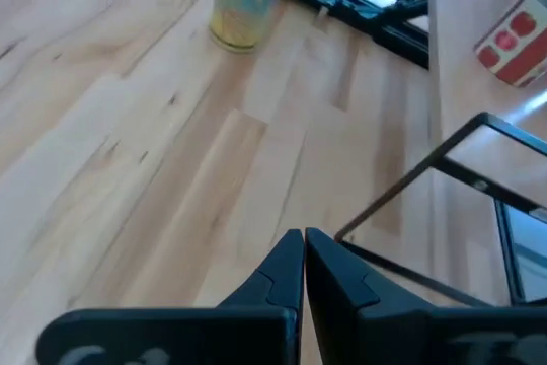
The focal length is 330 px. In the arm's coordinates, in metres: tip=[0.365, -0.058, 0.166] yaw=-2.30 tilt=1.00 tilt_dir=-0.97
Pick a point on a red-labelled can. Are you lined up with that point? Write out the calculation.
Red-labelled can: at (543, 29)
Going straight down, the gripper lands at: (205, 335)
Offset right in the picture ≈ 0.205 m
Offset up in the picture ≈ 0.202 m
Picture right, in the arm's axes = (cos(yaw), sin(yaw)) = (cos(-2.30), sin(-2.30)) = (-0.666, -0.746)
Picture up, in the arm's axes = (-sin(yaw), cos(yaw)) = (0.746, -0.666)
Move = offset right * picture right + offset up * picture up = 0.205 * (-0.666, -0.746) + 0.202 * (0.746, -0.666) = (0.014, -0.287) m
Goal = tip + move = (0.365, -0.058) + (0.014, -0.287) = (0.379, -0.345) m
Length of the move = sqrt(0.014^2 + (-0.287)^2) = 0.287 m
Lined up (within 0.02 m)? 0.287 >= 0.02, so no
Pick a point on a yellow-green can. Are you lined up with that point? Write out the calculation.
Yellow-green can: at (241, 16)
Going straight down, the gripper lands at: (205, 335)
Offset right in the picture ≈ -0.009 m, ignoring height (the point only appears right of the landing spot because of the viewpoint)
Offset up in the picture ≈ 0.337 m
Picture right, in the arm's axes = (cos(yaw), sin(yaw)) = (cos(-2.30), sin(-2.30)) = (-0.666, -0.746)
Picture up, in the arm's axes = (-sin(yaw), cos(yaw)) = (0.746, -0.666)
Move = offset right * picture right + offset up * picture up = -0.009 * (-0.666, -0.746) + 0.337 * (0.746, -0.666) = (0.257, -0.218) m
Goal = tip + move = (0.365, -0.058) + (0.257, -0.218) = (0.622, -0.276) m
Length of the move = sqrt(0.257^2 + (-0.218)^2) = 0.337 m
Lined up (within 0.02 m)? 0.337 >= 0.02, so no
